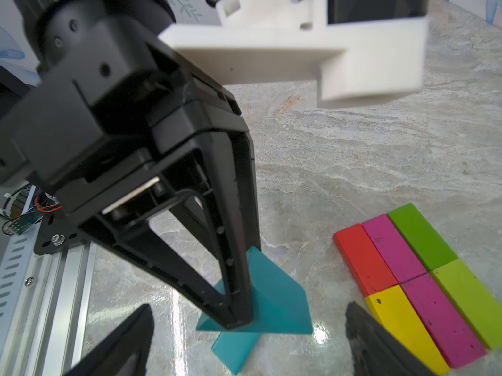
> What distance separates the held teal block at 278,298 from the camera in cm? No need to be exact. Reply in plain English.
10 centimetres.
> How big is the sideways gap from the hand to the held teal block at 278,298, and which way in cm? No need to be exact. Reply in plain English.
About 1 centimetre right.
